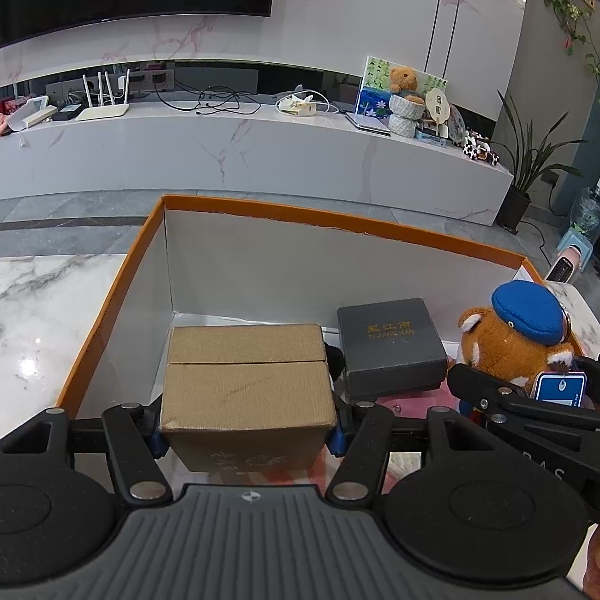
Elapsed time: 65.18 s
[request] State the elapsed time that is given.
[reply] 65.18 s
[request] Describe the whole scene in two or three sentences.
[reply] A black gripper reaches into a large open box on a pale marbled surface, with its jaws on either side of a small carton. Other items, including a dark box and a plush toy, are also in the open box. Behind it is a long low white ledge with a router, cables and ornaments, and a potted plant stands to the right.
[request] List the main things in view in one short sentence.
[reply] An open box holding a brown carton, a dark grey box and a plush toy, with a gripper in front and a router, ornaments and a potted plant behind.
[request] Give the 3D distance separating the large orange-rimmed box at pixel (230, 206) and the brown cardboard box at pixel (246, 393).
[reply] Roughly 14.4 cm.
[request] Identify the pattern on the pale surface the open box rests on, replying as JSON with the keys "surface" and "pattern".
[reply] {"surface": "pale surface under the open box", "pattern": "grey marble veining"}
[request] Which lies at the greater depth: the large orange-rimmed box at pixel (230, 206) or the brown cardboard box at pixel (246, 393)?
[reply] The large orange-rimmed box sits farther back.
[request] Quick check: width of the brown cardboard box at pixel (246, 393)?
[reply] 5.4 cm or so.
